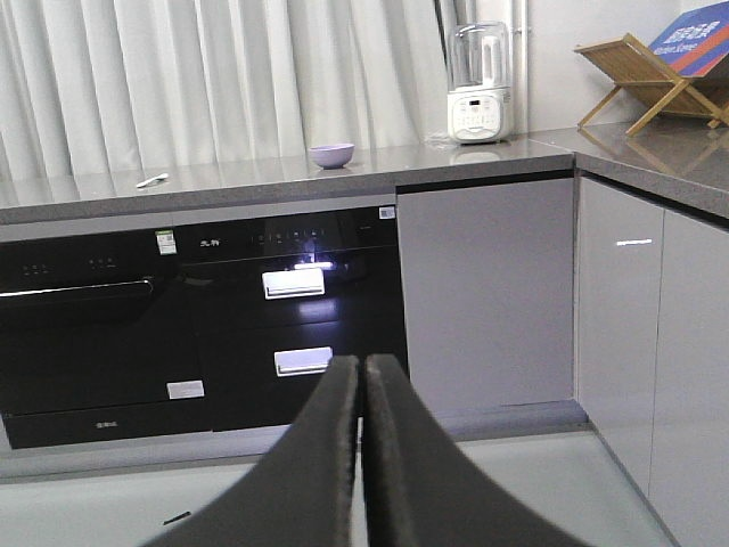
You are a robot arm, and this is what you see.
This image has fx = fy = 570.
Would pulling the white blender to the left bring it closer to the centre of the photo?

yes

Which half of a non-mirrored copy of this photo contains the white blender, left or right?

right

